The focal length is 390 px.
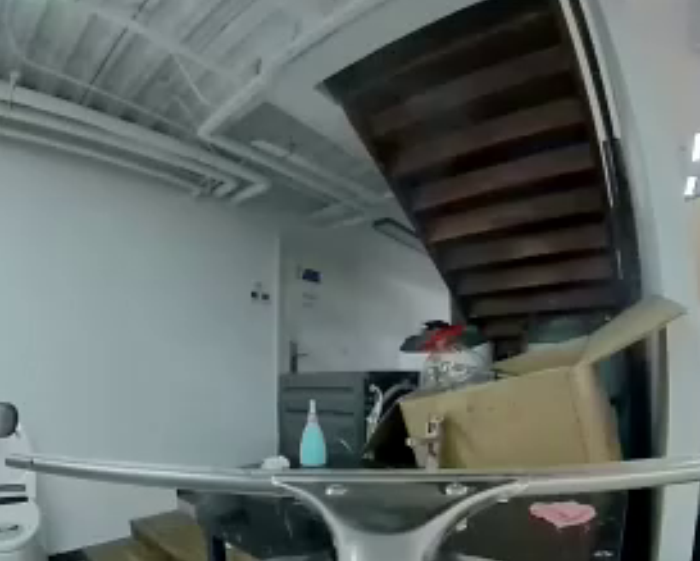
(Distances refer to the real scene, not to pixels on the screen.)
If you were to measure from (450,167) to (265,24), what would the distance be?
1250 millimetres

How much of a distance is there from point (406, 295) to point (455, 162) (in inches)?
94.02

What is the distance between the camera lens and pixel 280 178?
3005 mm

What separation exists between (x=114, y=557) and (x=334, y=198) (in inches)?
114.92

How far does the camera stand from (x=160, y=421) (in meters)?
2.337

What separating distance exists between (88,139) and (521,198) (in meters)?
2.671

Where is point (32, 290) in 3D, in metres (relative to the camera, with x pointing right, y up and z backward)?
(-1.848, 0.028, -1.969)

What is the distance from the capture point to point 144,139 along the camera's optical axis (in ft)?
7.292

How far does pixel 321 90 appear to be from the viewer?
6.732 ft

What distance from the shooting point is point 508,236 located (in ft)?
8.151

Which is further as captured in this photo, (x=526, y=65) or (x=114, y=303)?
(x=114, y=303)

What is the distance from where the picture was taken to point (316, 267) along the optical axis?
3.620 m

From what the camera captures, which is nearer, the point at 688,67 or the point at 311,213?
the point at 688,67

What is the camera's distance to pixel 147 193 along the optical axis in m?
2.606

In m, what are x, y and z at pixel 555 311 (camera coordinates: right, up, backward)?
(1.473, -0.176, -2.571)

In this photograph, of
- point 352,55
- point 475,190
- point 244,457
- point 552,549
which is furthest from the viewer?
point 244,457

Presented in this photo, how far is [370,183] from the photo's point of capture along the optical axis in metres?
3.235

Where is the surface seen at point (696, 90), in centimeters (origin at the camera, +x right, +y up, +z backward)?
(197.0, 125.2, -176.6)

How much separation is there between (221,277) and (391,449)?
2.089 meters

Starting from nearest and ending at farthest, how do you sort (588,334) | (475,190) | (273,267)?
(588,334) → (475,190) → (273,267)

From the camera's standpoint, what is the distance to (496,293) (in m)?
2.761

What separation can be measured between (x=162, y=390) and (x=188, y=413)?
9.62 inches

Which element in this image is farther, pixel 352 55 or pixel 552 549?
pixel 352 55
